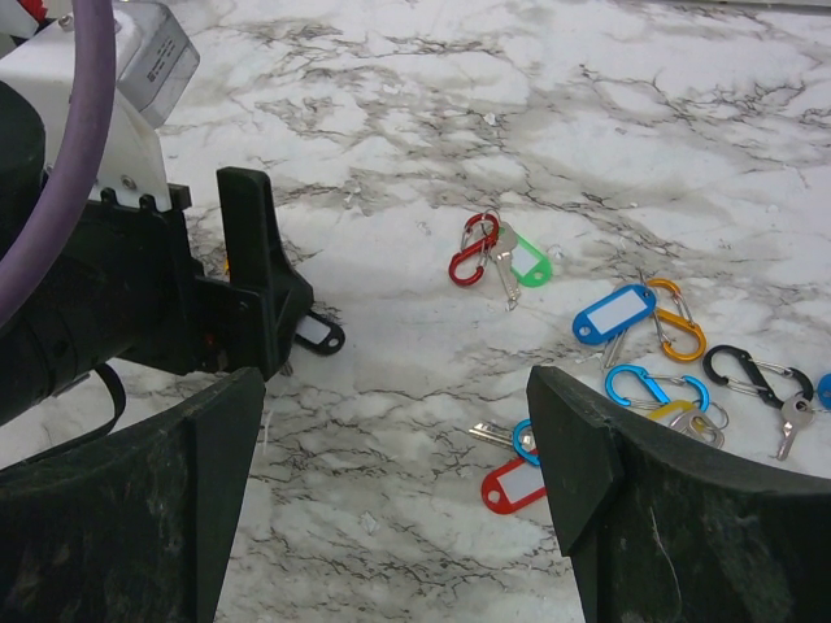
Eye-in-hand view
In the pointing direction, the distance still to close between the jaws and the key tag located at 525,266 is 13.8cm.
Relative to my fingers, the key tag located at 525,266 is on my right.
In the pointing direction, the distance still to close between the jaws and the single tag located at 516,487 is 1.5cm.
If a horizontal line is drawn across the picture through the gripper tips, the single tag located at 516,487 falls below it.
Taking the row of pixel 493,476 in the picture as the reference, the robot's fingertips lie above it.
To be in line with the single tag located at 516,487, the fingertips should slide 5.7cm right.
